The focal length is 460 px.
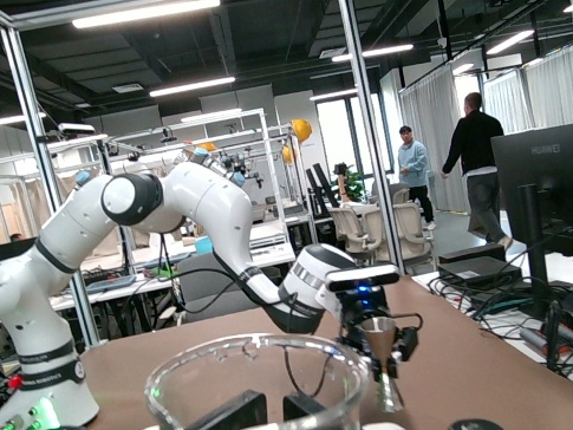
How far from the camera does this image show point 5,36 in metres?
1.574

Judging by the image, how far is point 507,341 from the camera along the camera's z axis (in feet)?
3.255

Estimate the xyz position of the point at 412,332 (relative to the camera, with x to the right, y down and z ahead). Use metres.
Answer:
(0.190, 0.177, 0.671)

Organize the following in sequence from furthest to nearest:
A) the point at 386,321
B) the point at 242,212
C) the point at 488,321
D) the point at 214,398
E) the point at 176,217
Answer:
the point at 488,321 > the point at 176,217 > the point at 242,212 > the point at 386,321 > the point at 214,398

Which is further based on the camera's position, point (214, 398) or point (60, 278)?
point (60, 278)

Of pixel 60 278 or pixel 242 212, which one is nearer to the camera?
pixel 242 212

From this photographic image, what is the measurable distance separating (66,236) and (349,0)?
1.245 metres

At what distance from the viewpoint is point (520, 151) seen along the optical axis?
1172 mm

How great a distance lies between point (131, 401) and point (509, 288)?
103.7 cm

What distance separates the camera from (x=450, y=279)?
1.446 meters

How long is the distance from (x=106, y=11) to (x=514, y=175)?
4.648 ft

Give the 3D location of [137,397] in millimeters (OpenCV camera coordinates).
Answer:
(-364, 448, 1117)

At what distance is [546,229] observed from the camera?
113.0 cm

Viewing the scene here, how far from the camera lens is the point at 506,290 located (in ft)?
4.028

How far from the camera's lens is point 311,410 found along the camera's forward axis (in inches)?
5.02

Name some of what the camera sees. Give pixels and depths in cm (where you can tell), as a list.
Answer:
- beaker (258,409)
- metal cup (382,344): 64.4 cm

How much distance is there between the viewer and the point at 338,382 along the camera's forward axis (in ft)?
0.434
